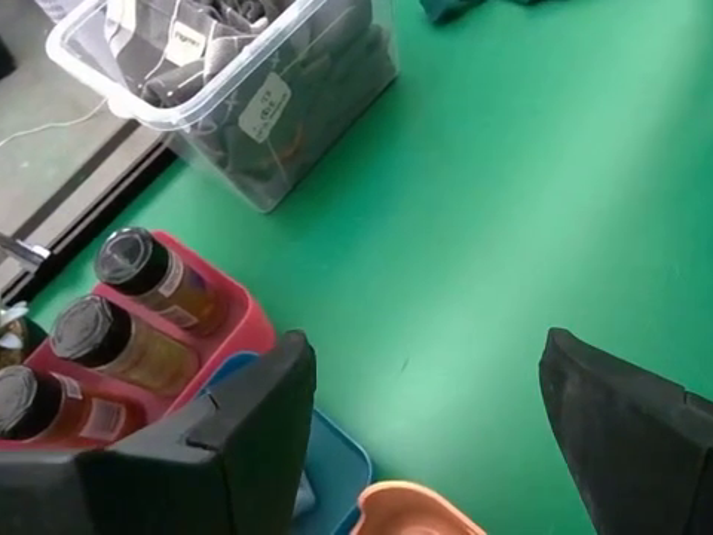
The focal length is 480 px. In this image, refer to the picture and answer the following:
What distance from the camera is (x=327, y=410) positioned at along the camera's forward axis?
364 mm

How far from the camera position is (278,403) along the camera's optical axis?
0.08 metres

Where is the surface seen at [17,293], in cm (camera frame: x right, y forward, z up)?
(-31.9, 46.7, -2.5)

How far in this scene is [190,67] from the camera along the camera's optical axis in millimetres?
346

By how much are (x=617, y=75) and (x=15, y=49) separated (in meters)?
2.94

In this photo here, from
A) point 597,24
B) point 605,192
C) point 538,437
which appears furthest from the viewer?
point 597,24

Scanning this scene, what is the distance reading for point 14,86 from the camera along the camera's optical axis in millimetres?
2337

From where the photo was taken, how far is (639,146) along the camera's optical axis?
15.46 inches

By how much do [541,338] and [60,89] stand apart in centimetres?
254.1

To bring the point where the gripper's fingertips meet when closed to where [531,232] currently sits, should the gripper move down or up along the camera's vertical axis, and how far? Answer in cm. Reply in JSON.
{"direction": "up", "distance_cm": 4.8}

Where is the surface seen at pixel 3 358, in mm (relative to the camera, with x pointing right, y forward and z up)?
(-258, 363, -67)

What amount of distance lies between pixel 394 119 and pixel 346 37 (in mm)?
95

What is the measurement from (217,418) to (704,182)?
429mm

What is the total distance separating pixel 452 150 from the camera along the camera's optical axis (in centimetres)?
43.9

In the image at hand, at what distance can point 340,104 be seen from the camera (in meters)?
0.45

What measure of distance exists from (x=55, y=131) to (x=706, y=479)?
8.272 ft

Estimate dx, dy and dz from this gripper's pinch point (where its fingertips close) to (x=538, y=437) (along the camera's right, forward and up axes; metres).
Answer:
(0.107, 0.209, -0.095)

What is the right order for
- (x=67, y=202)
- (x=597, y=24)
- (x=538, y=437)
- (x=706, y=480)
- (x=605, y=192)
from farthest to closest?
(x=67, y=202) → (x=597, y=24) → (x=605, y=192) → (x=538, y=437) → (x=706, y=480)

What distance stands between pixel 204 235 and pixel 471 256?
0.830ft

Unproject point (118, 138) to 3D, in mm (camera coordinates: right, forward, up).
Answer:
(-958, 1985, 518)

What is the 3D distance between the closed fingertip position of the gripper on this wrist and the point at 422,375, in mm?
258

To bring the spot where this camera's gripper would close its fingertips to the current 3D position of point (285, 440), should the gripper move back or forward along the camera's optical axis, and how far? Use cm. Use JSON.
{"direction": "back", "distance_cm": 2.6}

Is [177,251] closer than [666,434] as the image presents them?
No

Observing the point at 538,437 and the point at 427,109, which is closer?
the point at 538,437

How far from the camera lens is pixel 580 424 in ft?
0.28

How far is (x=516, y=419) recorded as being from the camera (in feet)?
1.07

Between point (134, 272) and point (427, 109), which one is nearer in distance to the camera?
point (134, 272)
